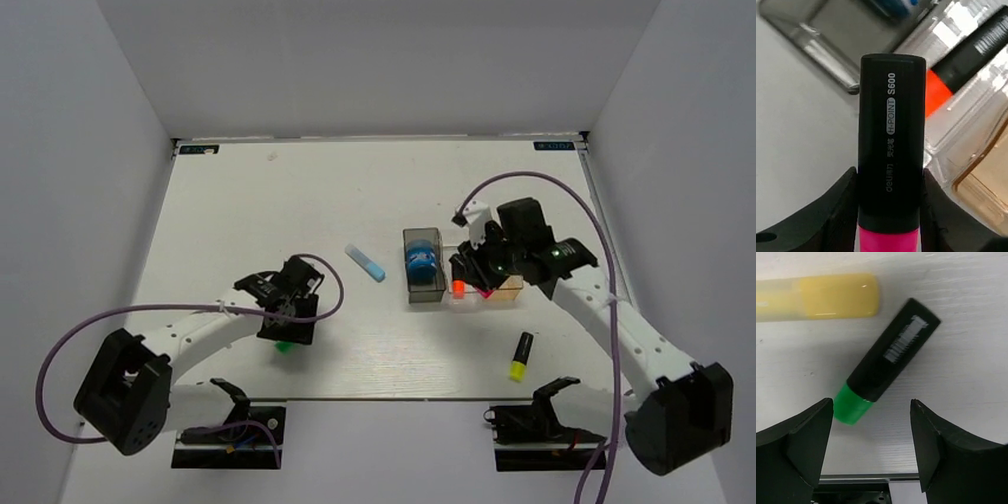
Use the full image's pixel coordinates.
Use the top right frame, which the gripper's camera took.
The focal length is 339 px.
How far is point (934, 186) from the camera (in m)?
0.123
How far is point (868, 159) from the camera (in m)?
0.128
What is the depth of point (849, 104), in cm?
27.4
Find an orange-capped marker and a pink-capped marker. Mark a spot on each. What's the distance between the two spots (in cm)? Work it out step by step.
Orange-capped marker: pixel (969, 55), depth ~ 24.1 cm
Pink-capped marker: pixel (891, 116), depth ~ 12.3 cm
Gap across the image ~ 7.2 cm
Depth gap = 24.1 - 12.3 = 11.8 cm
Distance = sqrt(gap across the image**2 + depth gap**2) = sqrt(7.2**2 + 11.8**2) = 13.8 cm
